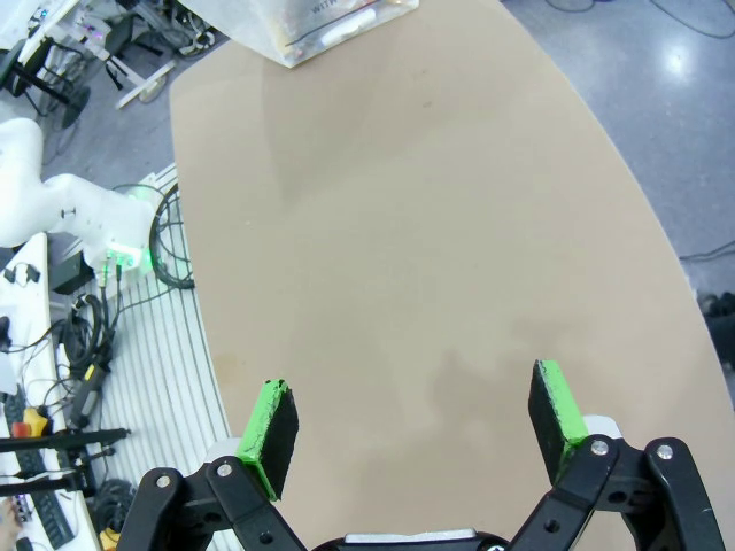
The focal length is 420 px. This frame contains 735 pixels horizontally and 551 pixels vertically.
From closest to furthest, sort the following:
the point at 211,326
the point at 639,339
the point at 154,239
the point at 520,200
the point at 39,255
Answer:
the point at 639,339 < the point at 520,200 < the point at 211,326 < the point at 154,239 < the point at 39,255

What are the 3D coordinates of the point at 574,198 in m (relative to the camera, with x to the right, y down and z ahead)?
(0.243, -0.101, 0.442)

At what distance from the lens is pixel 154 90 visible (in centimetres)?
197.3

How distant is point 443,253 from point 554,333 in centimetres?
15.6

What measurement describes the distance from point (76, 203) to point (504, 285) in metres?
0.732

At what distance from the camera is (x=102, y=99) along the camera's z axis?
2.161m

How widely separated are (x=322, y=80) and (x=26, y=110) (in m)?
3.397

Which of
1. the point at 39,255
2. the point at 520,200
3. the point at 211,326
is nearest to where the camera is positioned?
the point at 520,200

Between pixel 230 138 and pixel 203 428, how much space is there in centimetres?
52.0

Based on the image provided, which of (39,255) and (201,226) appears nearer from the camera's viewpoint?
(201,226)

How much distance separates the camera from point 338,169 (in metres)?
0.543

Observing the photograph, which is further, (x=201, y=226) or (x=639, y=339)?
(x=201, y=226)

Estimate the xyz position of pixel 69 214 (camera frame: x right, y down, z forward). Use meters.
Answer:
(-0.551, -0.129, 0.621)

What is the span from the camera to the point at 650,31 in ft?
3.527

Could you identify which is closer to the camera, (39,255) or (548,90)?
(548,90)

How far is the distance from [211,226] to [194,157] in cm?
14.6

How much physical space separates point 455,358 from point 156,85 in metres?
2.343

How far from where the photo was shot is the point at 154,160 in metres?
1.816

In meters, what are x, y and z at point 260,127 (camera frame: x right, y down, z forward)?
(-0.169, -0.243, 0.603)

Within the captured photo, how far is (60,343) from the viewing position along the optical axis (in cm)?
91.7

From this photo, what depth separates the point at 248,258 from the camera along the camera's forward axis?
1.824 ft

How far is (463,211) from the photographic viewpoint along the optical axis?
18.88 inches

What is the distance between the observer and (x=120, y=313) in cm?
85.2
